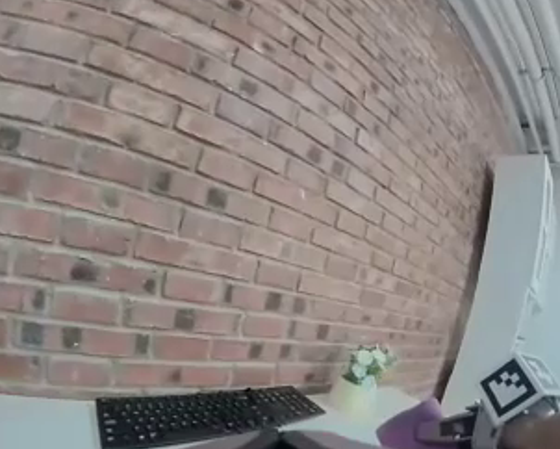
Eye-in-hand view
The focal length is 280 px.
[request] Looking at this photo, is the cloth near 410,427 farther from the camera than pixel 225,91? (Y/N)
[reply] N
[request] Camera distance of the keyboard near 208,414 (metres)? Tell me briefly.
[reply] About 0.396 m.
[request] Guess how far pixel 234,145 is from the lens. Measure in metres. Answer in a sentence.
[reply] That's 0.552 m.
